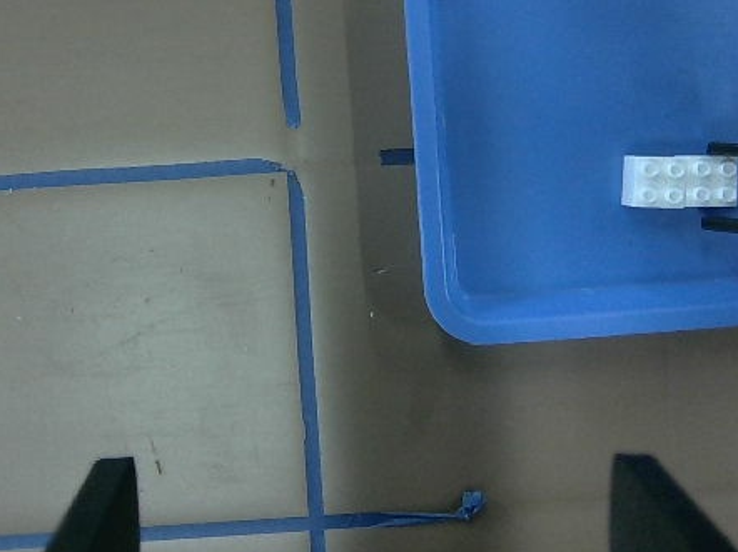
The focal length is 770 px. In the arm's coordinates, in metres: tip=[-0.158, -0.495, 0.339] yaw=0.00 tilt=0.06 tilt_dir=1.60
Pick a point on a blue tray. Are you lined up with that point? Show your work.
Blue tray: at (586, 32)
Where the gripper would land: (339, 248)
Offset right in the picture ≈ 0.160 m
Offset up in the picture ≈ 0.140 m
Picture right, in the arm's axes = (cos(yaw), sin(yaw)) = (cos(0.00), sin(0.00)) = (1.000, 0.000)
Picture up, in the arm's axes = (-sin(yaw), cos(yaw)) = (0.000, 1.000)
Move = offset right * picture right + offset up * picture up = 0.160 * (1.000, 0.000) + 0.140 * (0.000, 1.000) = (0.160, 0.140) m
New position = tip + move = (-0.158, -0.495) + (0.160, 0.140) = (0.002, -0.355) m
Distance to move = sqrt(0.160^2 + 0.140^2) = 0.213 m
Lined up (within 0.02 m)? 0.213 >= 0.02, so no
